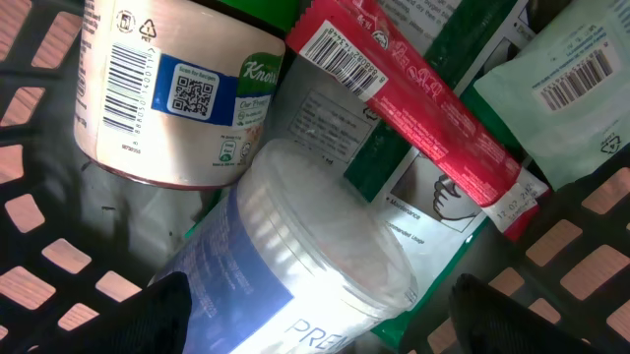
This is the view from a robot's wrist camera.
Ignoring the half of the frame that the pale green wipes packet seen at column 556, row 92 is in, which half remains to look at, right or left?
Left.
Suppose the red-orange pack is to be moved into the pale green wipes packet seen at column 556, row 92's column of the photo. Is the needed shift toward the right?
Yes.
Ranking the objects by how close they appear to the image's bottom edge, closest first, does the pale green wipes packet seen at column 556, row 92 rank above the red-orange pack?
Yes.
